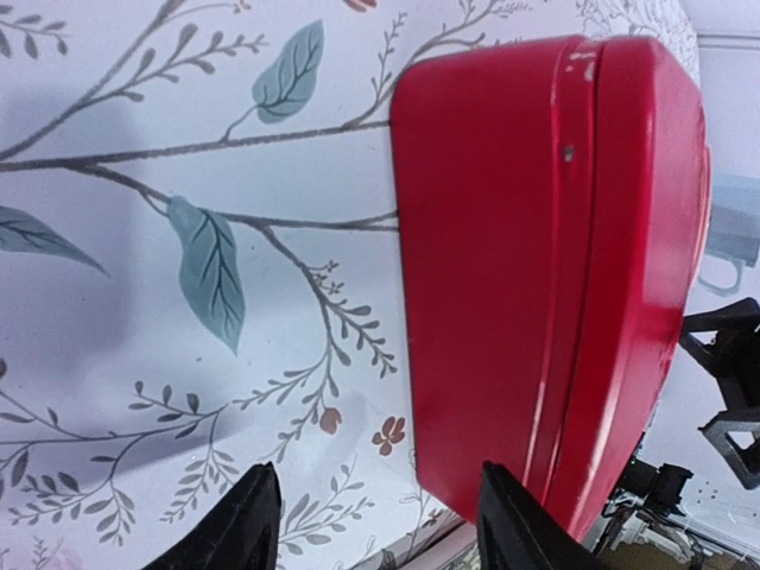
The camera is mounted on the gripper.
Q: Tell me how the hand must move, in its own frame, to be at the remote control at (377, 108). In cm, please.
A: no remote control in this image
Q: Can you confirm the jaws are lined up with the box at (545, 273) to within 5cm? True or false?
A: false
